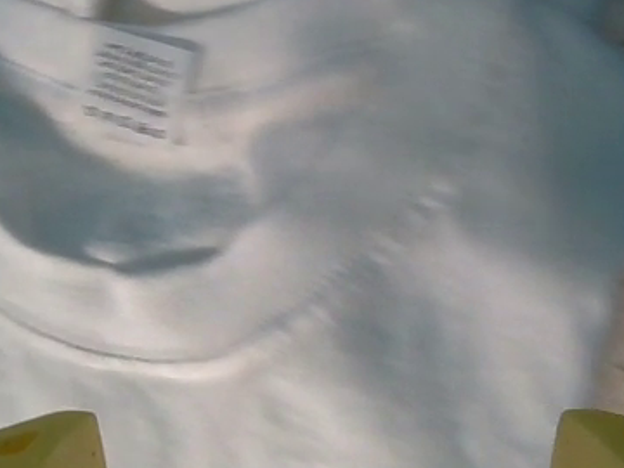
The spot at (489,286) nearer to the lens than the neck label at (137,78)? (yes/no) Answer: yes
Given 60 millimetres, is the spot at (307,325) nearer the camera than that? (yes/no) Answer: no
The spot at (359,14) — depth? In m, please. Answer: 0.154 metres
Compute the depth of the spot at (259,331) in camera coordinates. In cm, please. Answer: 15.5 centimetres
